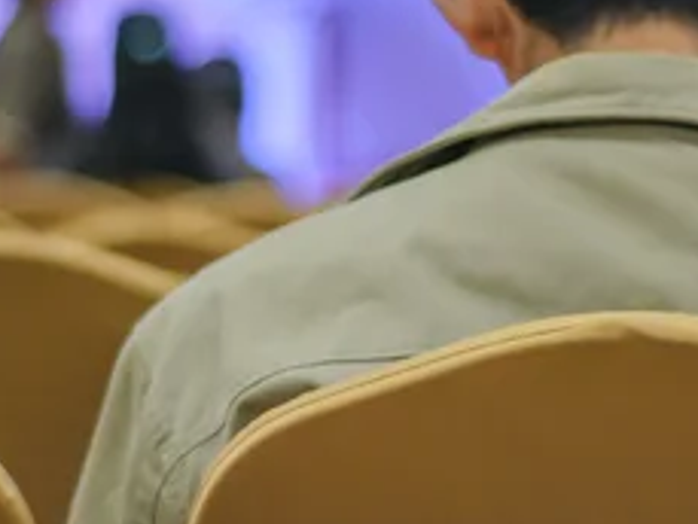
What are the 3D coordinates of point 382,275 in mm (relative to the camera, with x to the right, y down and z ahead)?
(17, 7, 1115)

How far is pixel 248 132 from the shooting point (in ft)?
26.0

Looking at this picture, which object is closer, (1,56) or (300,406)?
(300,406)

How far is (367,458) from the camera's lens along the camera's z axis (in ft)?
2.77

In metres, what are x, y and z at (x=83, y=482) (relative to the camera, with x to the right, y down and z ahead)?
(-0.14, 0.12, 1.19)

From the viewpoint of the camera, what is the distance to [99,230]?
2.43 meters

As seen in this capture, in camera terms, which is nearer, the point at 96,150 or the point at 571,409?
the point at 571,409

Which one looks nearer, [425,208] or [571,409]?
[571,409]

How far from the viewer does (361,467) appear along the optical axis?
0.85 meters

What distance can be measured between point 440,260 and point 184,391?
0.15 meters

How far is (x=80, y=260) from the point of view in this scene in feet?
5.30

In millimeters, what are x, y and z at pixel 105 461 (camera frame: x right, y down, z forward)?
(-133, 109, 1183)

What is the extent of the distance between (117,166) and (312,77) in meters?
2.91

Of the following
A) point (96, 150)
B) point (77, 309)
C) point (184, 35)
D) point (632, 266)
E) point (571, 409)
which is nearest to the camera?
point (571, 409)

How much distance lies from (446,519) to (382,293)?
0.94 ft

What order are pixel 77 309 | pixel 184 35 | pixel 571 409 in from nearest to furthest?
pixel 571 409 → pixel 77 309 → pixel 184 35

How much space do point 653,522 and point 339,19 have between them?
7.42 metres

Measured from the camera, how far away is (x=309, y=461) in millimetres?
854

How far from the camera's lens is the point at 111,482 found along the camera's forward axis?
1.17m

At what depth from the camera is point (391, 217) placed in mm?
1148

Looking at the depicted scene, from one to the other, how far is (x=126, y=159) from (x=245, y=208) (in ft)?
6.25

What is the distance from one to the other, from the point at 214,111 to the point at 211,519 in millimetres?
5715

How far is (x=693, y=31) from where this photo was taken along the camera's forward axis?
4.38ft
